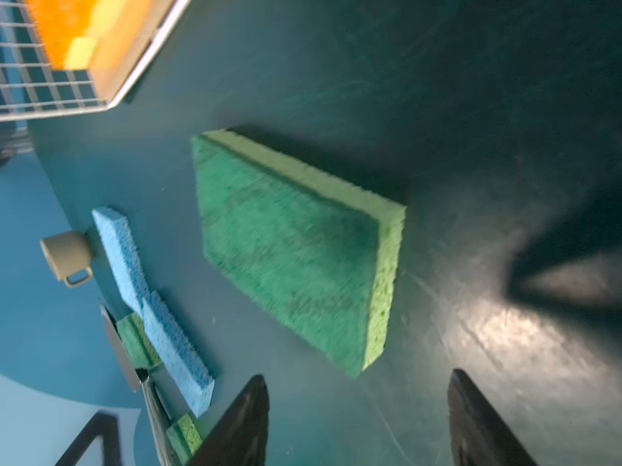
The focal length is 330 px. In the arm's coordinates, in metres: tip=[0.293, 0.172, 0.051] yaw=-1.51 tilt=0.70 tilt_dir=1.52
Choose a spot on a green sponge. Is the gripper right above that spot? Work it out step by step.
Green sponge: at (297, 248)
Where the gripper would land: (424, 314)
Gap right in the image ≈ -0.048 m
Gap up in the image ≈ 0.019 m
Image right, in the arm's axes = (cos(yaw), sin(yaw)) = (cos(-1.51), sin(-1.51)) = (0.061, -0.998)
Image up, in the arm's axes = (-sin(yaw), cos(yaw)) = (0.998, 0.061)
Move = gap right × image right + gap up × image up = -0.048 × (0.061, -0.998) + 0.019 × (0.998, 0.061) = (0.016, 0.049) m
Goal = tip + move = (0.293, 0.172) + (0.016, 0.049) = (0.309, 0.221) m
Distance to move = √(0.016² + 0.049²) = 0.052 m
Lined up (within 0.02 m)? 0.052 ≥ 0.02, so no
